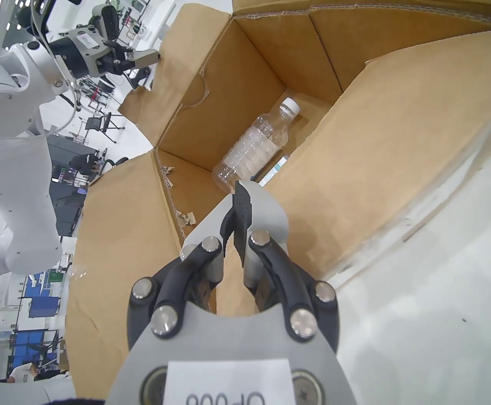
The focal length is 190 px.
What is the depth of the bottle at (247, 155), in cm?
31.9
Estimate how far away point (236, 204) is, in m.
0.110
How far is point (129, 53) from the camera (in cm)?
28.0
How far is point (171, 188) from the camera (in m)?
0.251
